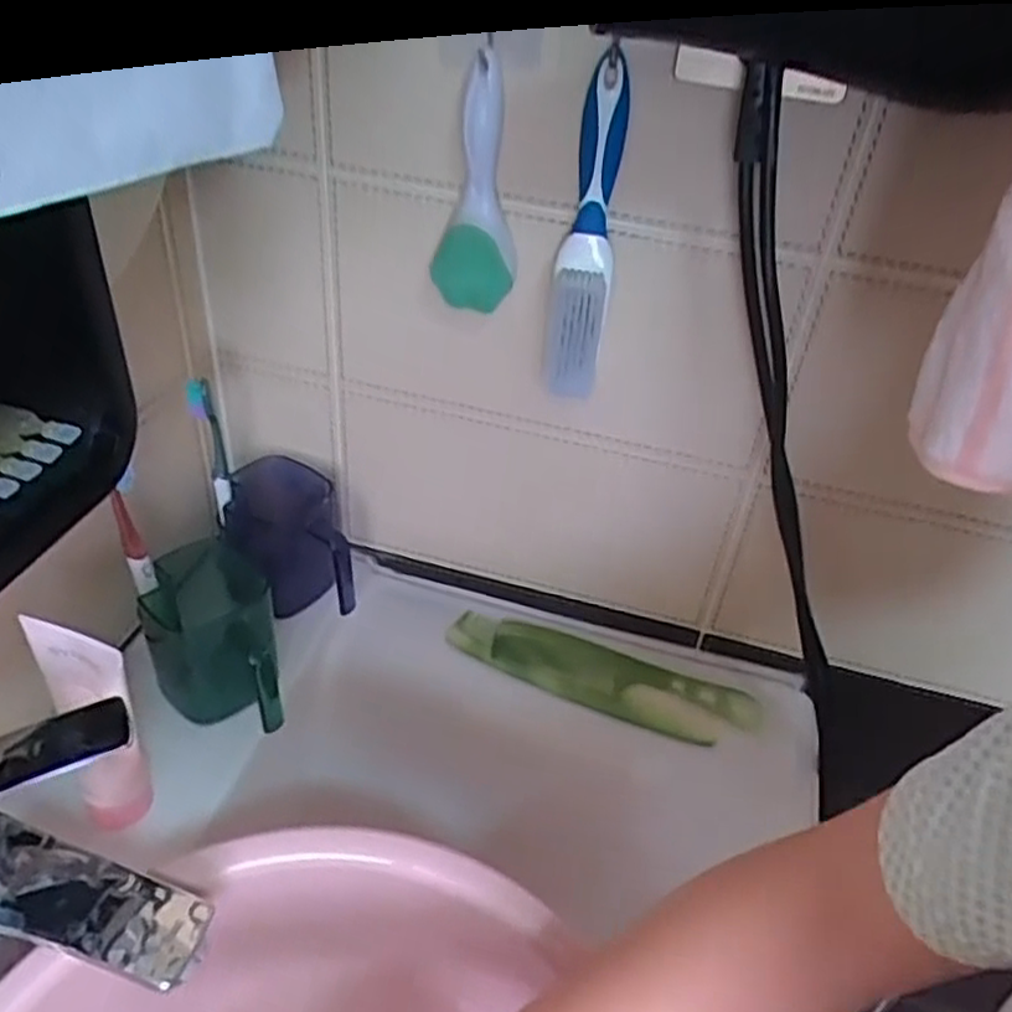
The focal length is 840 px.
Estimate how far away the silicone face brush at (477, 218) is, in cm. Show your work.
Edge pixels: (488, 33), (488, 314)
True size parallel to the image plane ≈ 16.3 cm
Size in pixels = 314 − 33 = 281 px
Distance = focal length × true size / size in pixels = 840 × 16.3 / 281 = 48.7 cm
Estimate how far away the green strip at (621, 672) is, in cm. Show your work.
Edge pixels: (450, 628), (757, 730)
True size parallel to the image plane ≈ 25.0 cm
Size in pixels = √((757 − 450)² + (730 − 628)²) = 324 px
Distance = focal length × true size / size in pixels = 840 × 25.0 / 324 = 64.8 cm
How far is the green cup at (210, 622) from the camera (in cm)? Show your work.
Edge pixels: (211, 537), (211, 725)
True size parallel to the image plane ≈ 12.6 cm
Size in pixels = 725 − 537 = 188 px
Distance = focal length × true size / size in pixels = 840 × 12.6 / 188 = 56.3 cm
